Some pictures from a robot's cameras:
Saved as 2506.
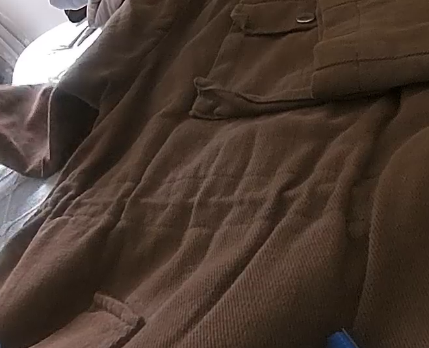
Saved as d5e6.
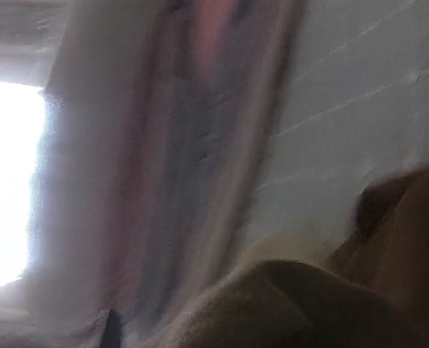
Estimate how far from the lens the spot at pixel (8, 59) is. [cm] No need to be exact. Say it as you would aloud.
two hundred fifty-one centimetres
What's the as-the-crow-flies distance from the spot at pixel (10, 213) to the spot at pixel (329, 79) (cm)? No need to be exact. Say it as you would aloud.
two hundred forty-four centimetres
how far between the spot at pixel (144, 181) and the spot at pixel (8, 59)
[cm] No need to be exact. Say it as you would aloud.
two hundred thirty-seven centimetres
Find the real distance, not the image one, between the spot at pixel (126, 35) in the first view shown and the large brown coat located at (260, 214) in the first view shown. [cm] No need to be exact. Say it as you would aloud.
twenty-four centimetres
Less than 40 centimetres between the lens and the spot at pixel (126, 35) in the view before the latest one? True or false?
true
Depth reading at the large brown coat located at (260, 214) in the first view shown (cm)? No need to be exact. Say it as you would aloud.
sixteen centimetres
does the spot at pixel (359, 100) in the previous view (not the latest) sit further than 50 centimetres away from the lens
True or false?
false
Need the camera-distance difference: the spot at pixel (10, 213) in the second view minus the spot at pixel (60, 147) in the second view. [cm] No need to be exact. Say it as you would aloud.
one hundred seventy-one centimetres
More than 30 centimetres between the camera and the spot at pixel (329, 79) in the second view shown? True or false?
true
